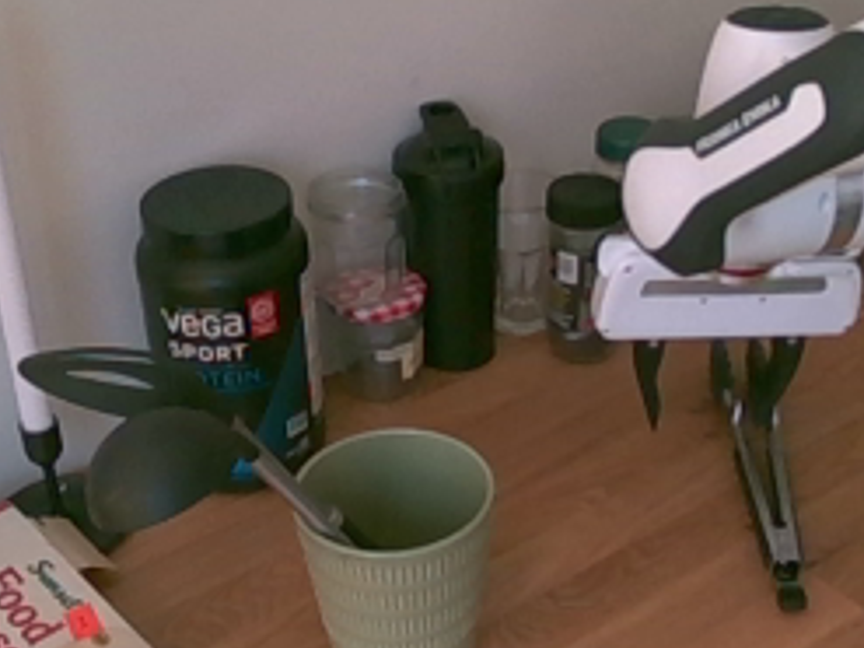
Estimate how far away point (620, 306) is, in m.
1.016
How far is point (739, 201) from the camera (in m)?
0.770
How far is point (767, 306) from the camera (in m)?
1.025
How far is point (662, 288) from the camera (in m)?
1.013
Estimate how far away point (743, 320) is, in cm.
103.1
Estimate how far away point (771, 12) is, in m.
0.918
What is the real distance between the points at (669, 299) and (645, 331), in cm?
3.2
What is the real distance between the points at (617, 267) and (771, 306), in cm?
12.4
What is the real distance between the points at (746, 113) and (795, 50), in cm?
15.4
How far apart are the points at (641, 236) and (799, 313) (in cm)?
23.2
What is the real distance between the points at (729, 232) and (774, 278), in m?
0.209
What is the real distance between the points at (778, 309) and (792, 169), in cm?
31.9
